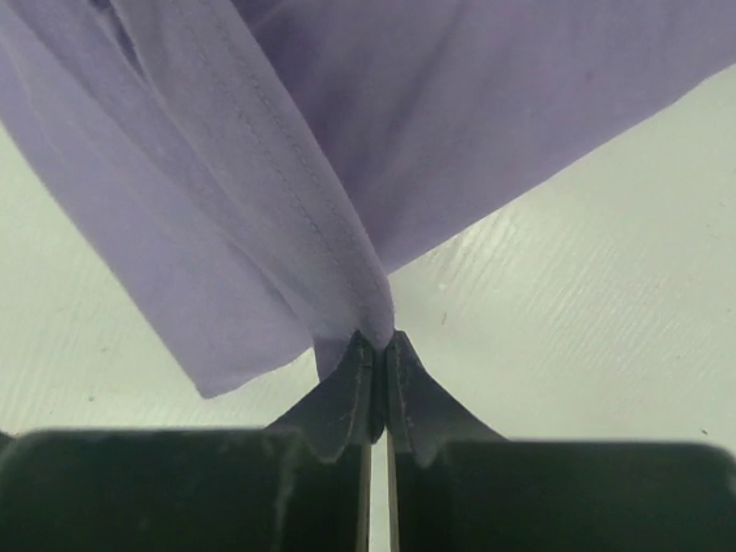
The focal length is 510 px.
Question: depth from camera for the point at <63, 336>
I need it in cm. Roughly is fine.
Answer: approx. 26 cm

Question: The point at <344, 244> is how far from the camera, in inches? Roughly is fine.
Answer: approx. 6 in

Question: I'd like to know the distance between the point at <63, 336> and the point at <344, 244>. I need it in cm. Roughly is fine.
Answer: approx. 19 cm

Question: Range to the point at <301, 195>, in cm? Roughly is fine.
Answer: approx. 15 cm

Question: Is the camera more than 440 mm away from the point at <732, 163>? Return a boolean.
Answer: false

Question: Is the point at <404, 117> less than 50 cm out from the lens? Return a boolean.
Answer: true

